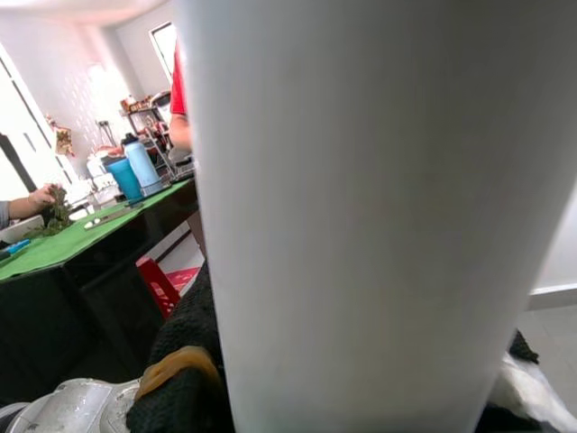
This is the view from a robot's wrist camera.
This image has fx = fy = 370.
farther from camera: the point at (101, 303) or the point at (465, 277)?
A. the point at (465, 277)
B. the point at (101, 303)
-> B. the point at (101, 303)
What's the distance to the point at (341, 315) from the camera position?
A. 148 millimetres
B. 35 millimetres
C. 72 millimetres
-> C. 72 millimetres
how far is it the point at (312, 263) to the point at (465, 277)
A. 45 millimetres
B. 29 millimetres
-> B. 29 millimetres
